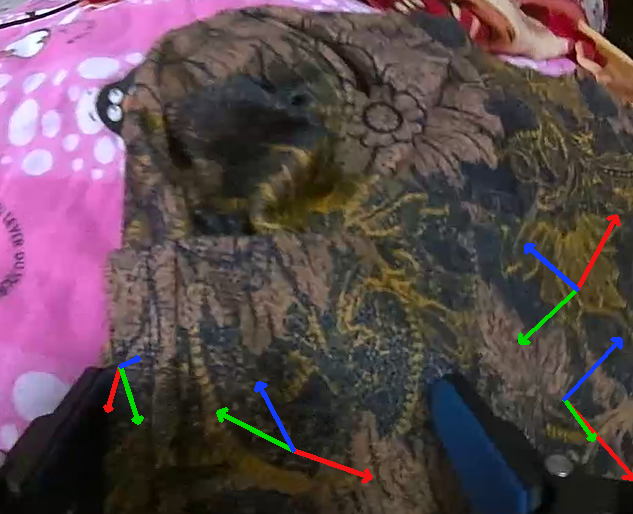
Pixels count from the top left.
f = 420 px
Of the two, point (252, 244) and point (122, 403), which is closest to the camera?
point (122, 403)

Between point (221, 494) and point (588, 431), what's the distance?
approximately 121 mm

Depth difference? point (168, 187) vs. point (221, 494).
approximately 25 mm

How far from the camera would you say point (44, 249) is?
approximately 117 mm

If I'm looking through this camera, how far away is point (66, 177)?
approximately 134 mm

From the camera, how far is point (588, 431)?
approximately 111 mm

